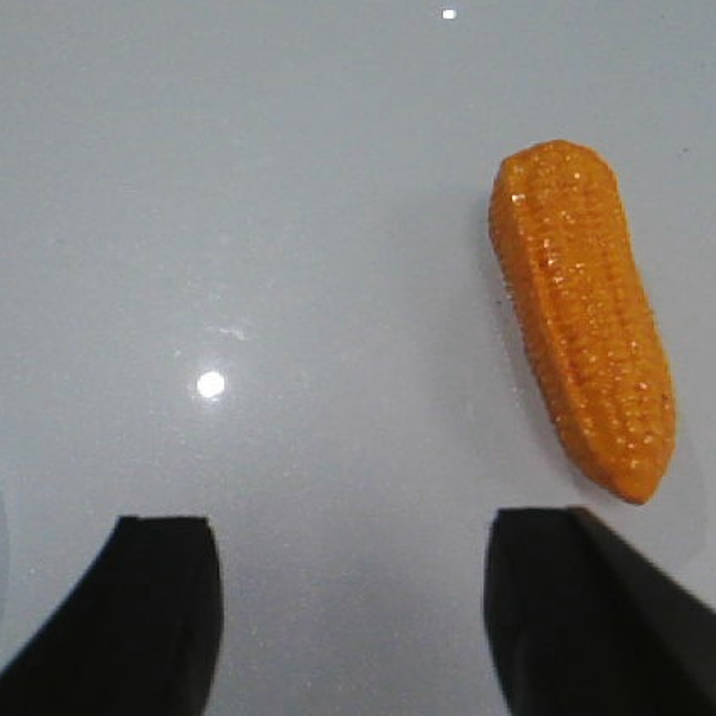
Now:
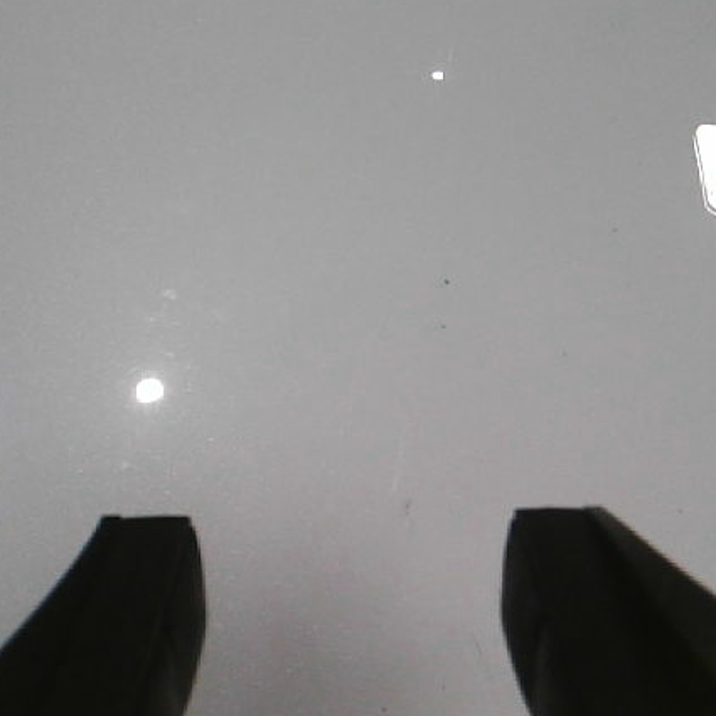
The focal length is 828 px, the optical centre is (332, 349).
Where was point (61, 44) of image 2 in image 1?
[22, 55]
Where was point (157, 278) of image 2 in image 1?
[161, 301]
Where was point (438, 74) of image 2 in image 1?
[450, 13]
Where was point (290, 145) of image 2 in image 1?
[289, 121]
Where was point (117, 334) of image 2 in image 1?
[124, 373]
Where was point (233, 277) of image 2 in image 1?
[246, 284]
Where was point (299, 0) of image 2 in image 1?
out of view
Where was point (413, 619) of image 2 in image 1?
hidden
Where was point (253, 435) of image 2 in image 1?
[295, 468]
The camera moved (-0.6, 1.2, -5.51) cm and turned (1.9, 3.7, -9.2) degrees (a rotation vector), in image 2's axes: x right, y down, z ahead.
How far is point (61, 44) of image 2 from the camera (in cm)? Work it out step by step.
Match in image 1: (22, 55)
Lens distortion: small
Corrected for the turn = (22, 55) rotated by (-1.9, -3.7, 9.2) degrees = (14, 28)
Shift in x = 14 - 61 = -47 px
Pixels from centre = 14 - 332 = -318 px
Depth = (focal length · move right - pixels from centre · move ahead) / shift = (828 · (-0.6) - (-318) · (-5.51)) / (-47) = (-496.8 - 1752.18) / (-47) = -2248.98 / (-47) = 47.9 cm
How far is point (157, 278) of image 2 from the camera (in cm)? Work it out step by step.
Match in image 1: (161, 301)
Lens distortion: small
Corrected for the turn = (161, 301) rotated by (-1.9, -3.7, 9.2) degrees = (113, 296)
Shift in x = 113 - 157 = -44 px
Pixels from centre = 113 - 332 = -219 px
Depth = (focal length · move right - pixels from centre · move ahead) / shift = (828 · (-0.6) - (-219) · (-5.51)) / (-44) = (-496.8 - 1206.69) / (-44) = -1703.49 / (-44) = 38.7 cm
